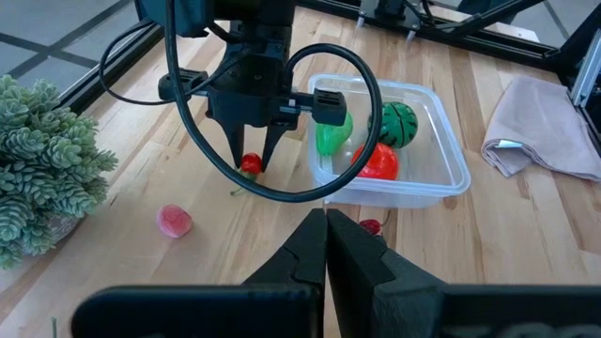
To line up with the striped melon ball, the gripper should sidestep right.
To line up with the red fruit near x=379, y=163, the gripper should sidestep right.
